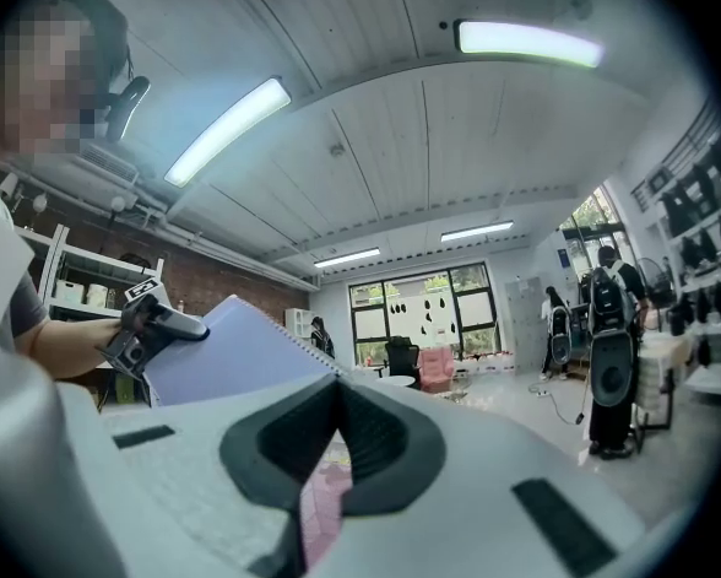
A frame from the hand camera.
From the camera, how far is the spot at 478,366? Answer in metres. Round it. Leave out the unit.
3.3
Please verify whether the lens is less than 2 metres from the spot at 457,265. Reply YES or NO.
NO
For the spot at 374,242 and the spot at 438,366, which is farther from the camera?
spot at 374,242
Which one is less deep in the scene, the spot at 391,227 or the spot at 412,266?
spot at 391,227
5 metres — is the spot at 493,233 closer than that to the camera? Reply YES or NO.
YES
